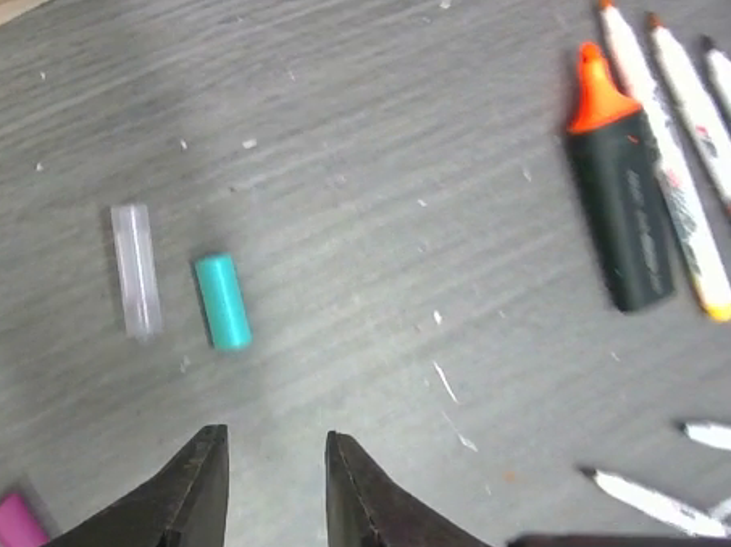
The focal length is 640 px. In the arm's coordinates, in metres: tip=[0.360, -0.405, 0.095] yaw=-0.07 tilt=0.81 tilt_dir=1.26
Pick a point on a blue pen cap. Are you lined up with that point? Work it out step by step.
Blue pen cap: pixel (215, 270)
Where the gripper would land if lowered vertically: (224, 398)
Error right in the picture ≈ -0.005 m
Error up in the picture ≈ 0.043 m
Picture right, in the arm's axes = (cos(yaw), sin(yaw)) = (cos(-0.07), sin(-0.07)) = (0.998, -0.070)
Picture up, in the arm's axes = (-sin(yaw), cos(yaw)) = (0.070, 0.998)
Move = error right · picture right + error up · picture up = -0.005 · (0.998, -0.070) + 0.043 · (0.070, 0.998) = (-0.002, 0.043) m
New position = tip + move = (0.360, -0.405) + (-0.002, 0.043) = (0.358, -0.362) m
Length of the move = √((-0.002)² + 0.043²) = 0.043 m
Lined up (within 0.02 m)? 0.043 ≥ 0.02, so no
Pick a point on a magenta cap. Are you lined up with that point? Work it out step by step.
Magenta cap: pixel (15, 528)
Where the gripper would land if lowered vertically: (224, 398)
Error right in the picture ≈ -0.068 m
Error up in the picture ≈ -0.040 m
Picture right, in the arm's axes = (cos(yaw), sin(yaw)) = (cos(-0.07), sin(-0.07)) = (0.998, -0.070)
Picture up, in the arm's axes = (-sin(yaw), cos(yaw)) = (0.070, 0.998)
Move = error right · picture right + error up · picture up = -0.068 · (0.998, -0.070) + (-0.040) · (0.070, 0.998) = (-0.071, -0.035) m
New position = tip + move = (0.360, -0.405) + (-0.071, -0.035) = (0.289, -0.440) m
Length of the move = √((-0.071)² + (-0.035)²) = 0.079 m
Lined up (within 0.02 m)? 0.079 ≥ 0.02, so no
